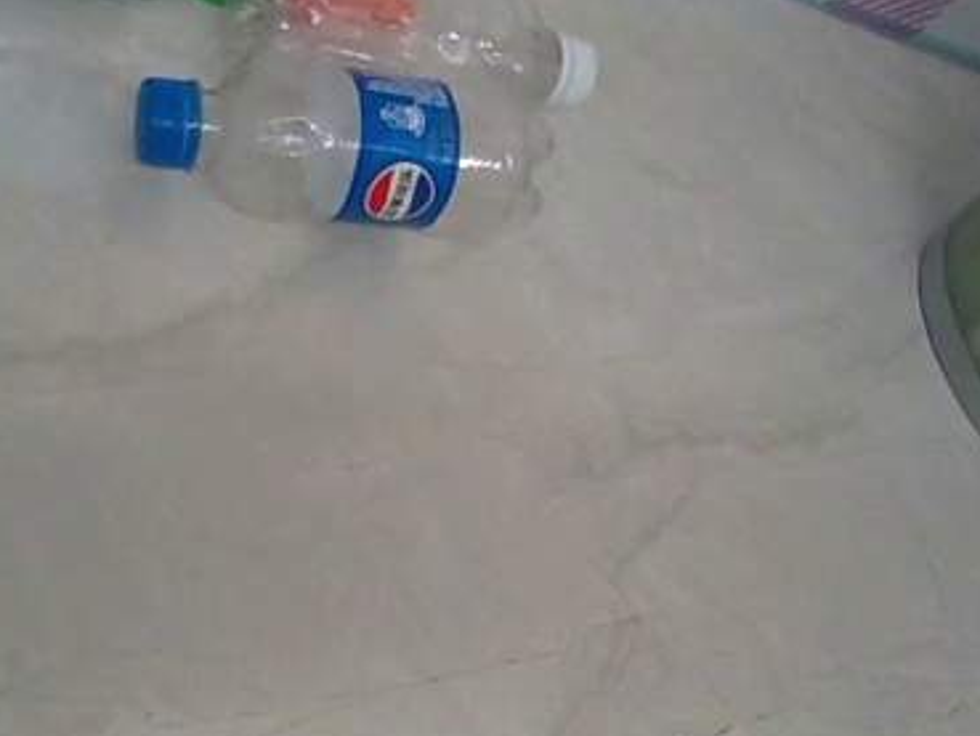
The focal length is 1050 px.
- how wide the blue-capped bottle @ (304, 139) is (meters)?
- 0.053 meters or so.
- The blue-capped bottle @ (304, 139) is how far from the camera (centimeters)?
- Estimated at 36.7 centimeters.
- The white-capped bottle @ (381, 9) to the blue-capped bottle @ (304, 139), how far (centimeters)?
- About 8.5 centimeters apart.
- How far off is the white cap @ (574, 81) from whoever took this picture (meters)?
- Around 0.461 meters.
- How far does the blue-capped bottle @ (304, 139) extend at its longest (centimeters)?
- close to 15.2 centimeters
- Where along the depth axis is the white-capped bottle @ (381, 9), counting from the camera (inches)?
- About 16.2 inches from the camera.
